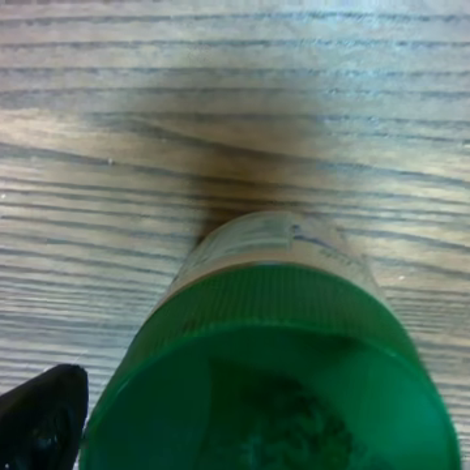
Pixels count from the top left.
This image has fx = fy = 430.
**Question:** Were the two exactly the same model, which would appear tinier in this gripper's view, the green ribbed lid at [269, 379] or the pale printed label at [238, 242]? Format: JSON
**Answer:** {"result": "the pale printed label"}

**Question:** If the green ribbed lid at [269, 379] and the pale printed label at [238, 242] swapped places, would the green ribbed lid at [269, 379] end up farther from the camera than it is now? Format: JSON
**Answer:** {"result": "yes"}

